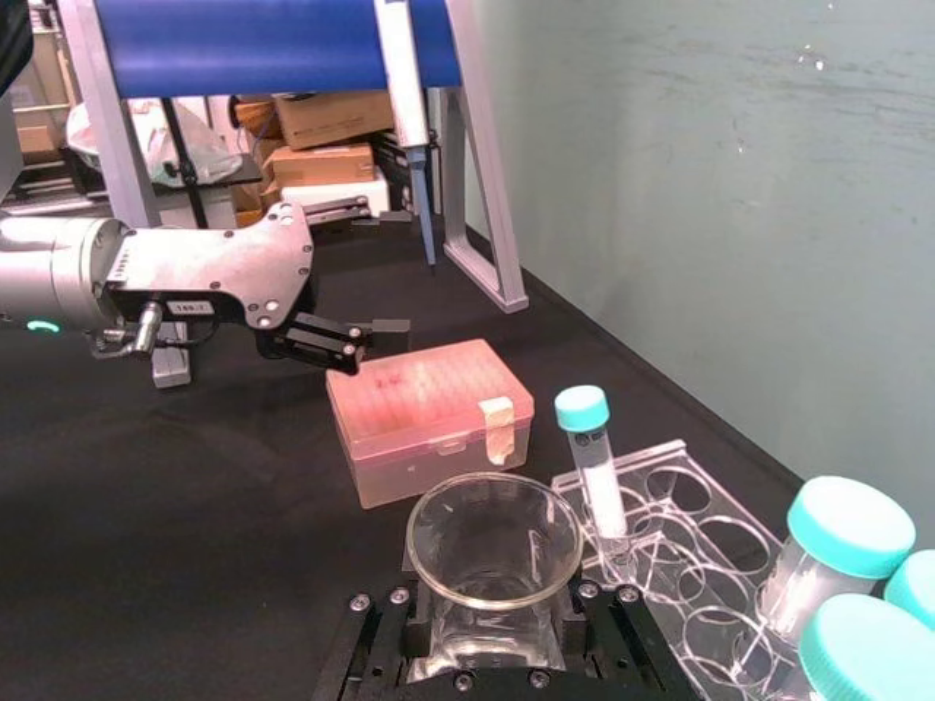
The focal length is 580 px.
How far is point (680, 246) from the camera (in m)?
0.913
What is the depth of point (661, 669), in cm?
11.3
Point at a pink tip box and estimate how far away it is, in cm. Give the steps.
Pixel: (427, 416)
Edges: (343, 441), (526, 391)
Size in the image = sqrt((526 - 343)^2 + (441 - 391)^2) = 190 px
Actual size: about 11.8 cm
Depth = focal length * actual size / size in the image = 580 * 11.8 / 190 = 36.0 cm
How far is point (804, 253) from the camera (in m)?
0.721
